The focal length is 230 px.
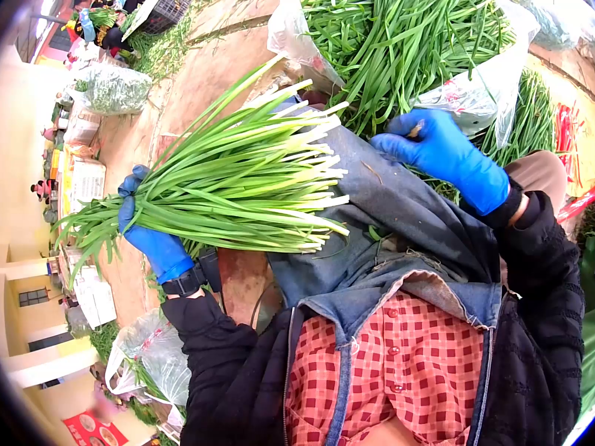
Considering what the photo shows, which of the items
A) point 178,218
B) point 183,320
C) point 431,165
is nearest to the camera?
point 431,165

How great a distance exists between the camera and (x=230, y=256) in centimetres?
48.0

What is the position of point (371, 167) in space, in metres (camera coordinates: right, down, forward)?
(0.119, -0.089, 0.347)

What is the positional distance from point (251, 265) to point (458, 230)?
38.7 centimetres

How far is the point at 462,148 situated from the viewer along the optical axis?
0.569ft

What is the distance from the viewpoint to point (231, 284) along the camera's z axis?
489 mm

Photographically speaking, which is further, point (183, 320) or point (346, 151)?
point (346, 151)

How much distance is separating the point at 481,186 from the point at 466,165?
0.094 feet

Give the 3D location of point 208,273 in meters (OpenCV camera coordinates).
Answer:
(-0.138, 0.079, 0.330)

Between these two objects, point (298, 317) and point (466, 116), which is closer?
point (298, 317)

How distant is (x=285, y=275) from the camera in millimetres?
359

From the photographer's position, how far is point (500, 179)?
0.523ft

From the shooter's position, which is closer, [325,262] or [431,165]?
[431,165]

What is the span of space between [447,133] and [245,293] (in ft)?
1.529

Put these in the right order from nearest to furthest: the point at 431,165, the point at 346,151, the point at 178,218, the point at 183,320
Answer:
the point at 431,165
the point at 178,218
the point at 183,320
the point at 346,151

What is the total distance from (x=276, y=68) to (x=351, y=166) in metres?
0.688

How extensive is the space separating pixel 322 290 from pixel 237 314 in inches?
10.69

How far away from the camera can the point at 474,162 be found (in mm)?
171

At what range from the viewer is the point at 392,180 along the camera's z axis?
350 mm

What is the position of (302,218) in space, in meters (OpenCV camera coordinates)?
(0.005, -0.004, 0.244)

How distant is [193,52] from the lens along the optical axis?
3.098 ft

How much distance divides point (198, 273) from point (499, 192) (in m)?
0.402

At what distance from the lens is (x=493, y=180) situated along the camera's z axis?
0.164 meters
